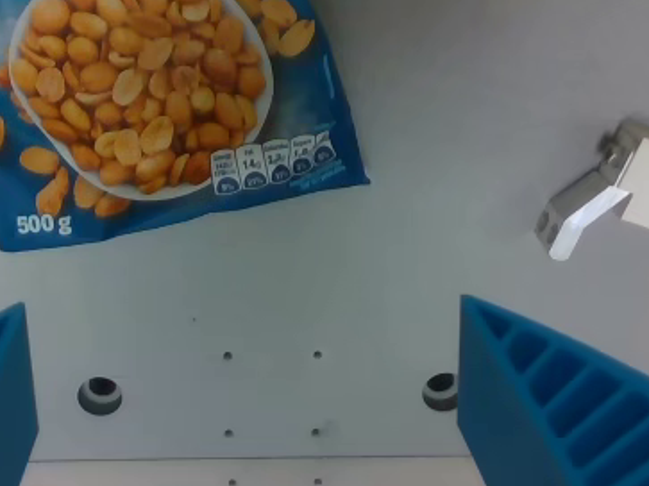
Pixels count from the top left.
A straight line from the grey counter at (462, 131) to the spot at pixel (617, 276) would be 9 centimeters long.
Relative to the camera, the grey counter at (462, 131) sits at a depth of 40 centimeters.
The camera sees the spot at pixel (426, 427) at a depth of 45 centimeters.
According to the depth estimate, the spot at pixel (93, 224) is 38 centimeters from the camera.
